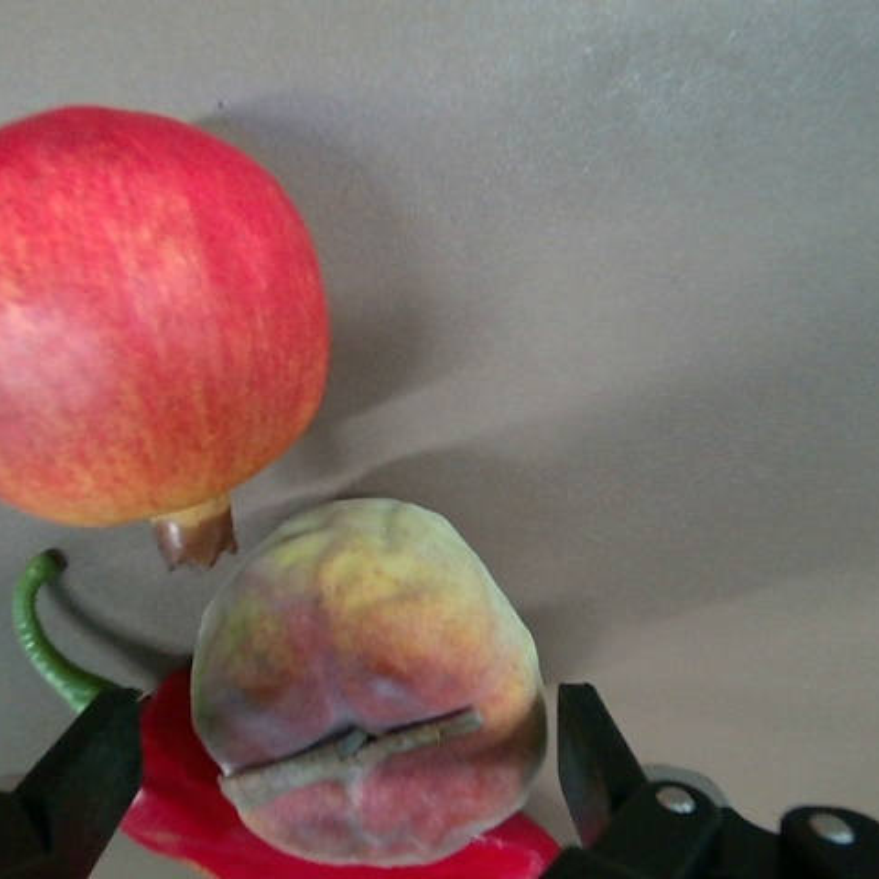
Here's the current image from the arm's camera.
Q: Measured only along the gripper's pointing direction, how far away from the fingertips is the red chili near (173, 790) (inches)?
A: 0.4
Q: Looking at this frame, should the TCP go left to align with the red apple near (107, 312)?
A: Yes
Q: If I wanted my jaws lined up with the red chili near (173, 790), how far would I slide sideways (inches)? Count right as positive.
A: -1.8
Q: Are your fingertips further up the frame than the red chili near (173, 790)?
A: Yes
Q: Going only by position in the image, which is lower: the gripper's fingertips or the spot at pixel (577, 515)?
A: The gripper's fingertips
